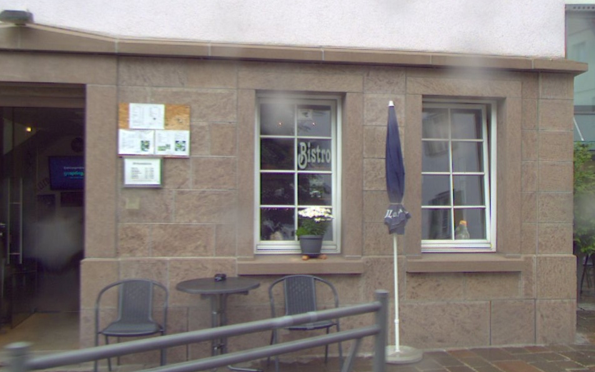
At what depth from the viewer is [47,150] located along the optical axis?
1273 cm

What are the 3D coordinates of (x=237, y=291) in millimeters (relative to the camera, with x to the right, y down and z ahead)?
(-507, 852, 5164)

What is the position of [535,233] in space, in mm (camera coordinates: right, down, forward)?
(2287, 437, 5879)

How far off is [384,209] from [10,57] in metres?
3.40

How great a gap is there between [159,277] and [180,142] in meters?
1.15

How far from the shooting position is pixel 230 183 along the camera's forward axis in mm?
5475

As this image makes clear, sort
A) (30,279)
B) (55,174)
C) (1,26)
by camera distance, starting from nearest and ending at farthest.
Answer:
1. (1,26)
2. (30,279)
3. (55,174)

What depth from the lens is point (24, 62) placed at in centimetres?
521

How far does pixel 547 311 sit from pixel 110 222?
4137 mm

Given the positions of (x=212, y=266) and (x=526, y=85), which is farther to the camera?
(x=526, y=85)

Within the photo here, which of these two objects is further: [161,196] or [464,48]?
[464,48]

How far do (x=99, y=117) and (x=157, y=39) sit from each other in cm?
82

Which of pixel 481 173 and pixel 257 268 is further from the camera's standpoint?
pixel 481 173

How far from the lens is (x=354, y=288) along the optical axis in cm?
560

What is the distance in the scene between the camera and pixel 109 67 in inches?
209

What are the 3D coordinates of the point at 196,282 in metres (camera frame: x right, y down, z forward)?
(-0.88, 0.81, 5.40)

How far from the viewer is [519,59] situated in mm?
5770

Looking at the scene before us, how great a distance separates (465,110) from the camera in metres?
6.20

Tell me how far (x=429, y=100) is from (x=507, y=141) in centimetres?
84

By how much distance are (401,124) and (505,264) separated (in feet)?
5.25

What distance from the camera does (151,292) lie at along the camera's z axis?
5288 mm

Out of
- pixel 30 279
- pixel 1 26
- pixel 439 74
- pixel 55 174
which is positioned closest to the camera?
pixel 1 26

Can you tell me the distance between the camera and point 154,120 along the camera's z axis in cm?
537
